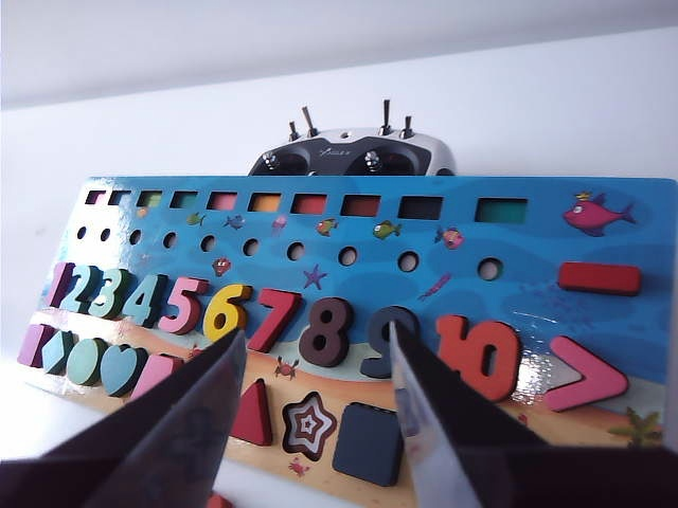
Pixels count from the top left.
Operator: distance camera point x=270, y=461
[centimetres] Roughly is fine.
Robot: 26
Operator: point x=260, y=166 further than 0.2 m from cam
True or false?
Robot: true
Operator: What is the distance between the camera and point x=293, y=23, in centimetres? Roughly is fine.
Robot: 55
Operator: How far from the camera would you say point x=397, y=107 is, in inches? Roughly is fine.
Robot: 19
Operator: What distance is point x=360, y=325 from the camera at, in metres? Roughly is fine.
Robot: 0.27
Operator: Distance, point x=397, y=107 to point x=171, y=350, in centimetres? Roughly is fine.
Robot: 32
